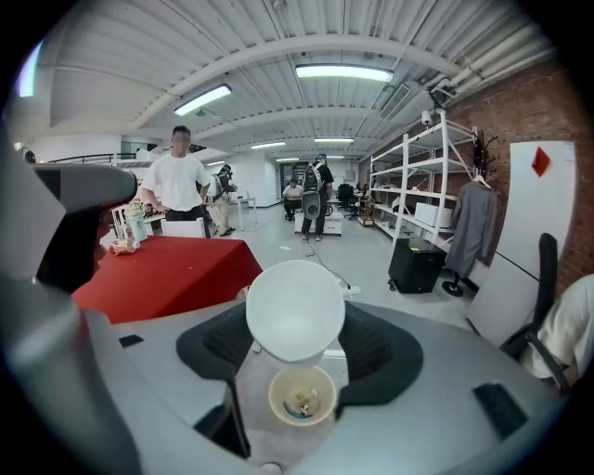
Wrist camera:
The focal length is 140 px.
Determine whether the point at (360, 290) is positioned at a distance of less than 3 feet from the camera.
nope
Checking: how far is the point at (401, 127) from my camera right now? Use feet. Round it. Spell it out.
nine feet
Which lies at a shorter distance from the camera: the point at (241, 234) or the point at (288, 245)?
the point at (288, 245)
The point at (275, 120) — depth? Use feet. Round it. Spell it out.
nine feet
Let me know the depth of the point at (205, 121). Use feet. Round it. Spell it out.
nine feet
Distance of the point at (245, 117) from the lens? Use feet. Round it. Spell it out.
nine feet
